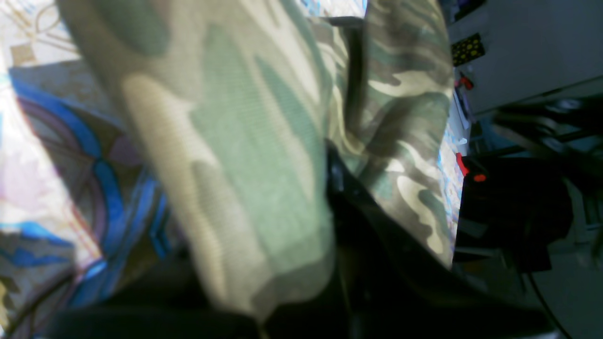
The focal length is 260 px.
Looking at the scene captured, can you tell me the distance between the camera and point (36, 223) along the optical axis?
0.121m

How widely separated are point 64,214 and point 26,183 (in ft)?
0.071

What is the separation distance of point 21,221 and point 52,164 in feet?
0.097

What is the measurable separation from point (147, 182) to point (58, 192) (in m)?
0.039

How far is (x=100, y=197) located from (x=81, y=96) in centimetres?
5.6

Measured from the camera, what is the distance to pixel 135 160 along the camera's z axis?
149 millimetres

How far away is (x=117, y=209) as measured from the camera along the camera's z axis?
0.140 m

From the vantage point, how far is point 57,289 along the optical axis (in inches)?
4.85

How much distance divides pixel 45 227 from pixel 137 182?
0.044 m

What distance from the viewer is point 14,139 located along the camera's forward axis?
119mm

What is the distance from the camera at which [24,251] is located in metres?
0.117

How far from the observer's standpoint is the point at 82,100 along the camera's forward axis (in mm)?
137

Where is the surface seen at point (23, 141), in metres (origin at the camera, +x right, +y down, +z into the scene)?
(-0.137, -0.015, 0.121)

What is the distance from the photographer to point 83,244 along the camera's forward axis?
0.130m

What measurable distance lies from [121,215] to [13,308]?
5.7 cm

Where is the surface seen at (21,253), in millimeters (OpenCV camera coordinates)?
(-133, 38, 117)

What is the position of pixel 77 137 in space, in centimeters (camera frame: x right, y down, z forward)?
(-12.1, -1.8, 13.3)

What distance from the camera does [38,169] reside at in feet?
0.404
